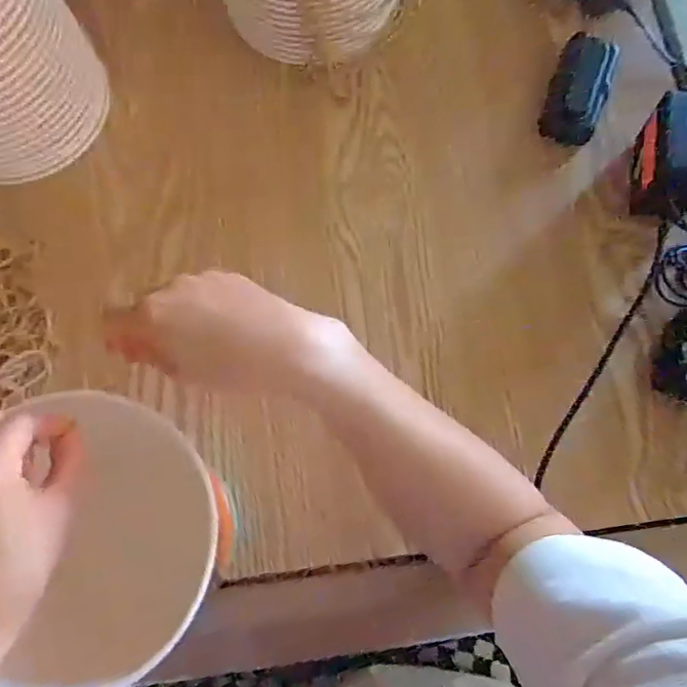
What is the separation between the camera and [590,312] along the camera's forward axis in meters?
0.495

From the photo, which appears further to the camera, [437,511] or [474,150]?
[474,150]

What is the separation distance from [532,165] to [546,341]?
163 mm

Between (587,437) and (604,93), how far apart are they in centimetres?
30.8

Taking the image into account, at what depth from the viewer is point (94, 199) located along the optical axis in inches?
21.43

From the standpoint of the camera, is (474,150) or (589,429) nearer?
(589,429)

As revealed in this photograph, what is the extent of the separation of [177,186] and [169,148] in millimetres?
43

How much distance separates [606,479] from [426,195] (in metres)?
0.280

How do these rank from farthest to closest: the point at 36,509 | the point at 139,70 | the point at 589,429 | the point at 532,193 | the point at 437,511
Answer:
the point at 139,70
the point at 532,193
the point at 589,429
the point at 437,511
the point at 36,509

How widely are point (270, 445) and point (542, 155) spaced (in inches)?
13.72

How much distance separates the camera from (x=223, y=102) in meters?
0.578

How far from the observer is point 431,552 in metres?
0.393

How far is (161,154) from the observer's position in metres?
0.561

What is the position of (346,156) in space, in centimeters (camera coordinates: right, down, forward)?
(0.4, -16.8, 55.3)

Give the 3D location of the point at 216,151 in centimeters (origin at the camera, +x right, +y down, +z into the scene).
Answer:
(-11.1, -17.1, 55.7)

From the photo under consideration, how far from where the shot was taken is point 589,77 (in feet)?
1.794

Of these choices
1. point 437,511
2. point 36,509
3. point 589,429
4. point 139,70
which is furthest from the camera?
point 139,70

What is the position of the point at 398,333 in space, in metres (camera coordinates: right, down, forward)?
(0.047, -0.008, 0.504)

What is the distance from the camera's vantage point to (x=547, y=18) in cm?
59.4

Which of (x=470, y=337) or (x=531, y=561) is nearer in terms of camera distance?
(x=531, y=561)

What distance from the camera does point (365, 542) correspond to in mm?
456

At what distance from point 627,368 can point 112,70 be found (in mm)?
534

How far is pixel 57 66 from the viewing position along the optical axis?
51.4cm
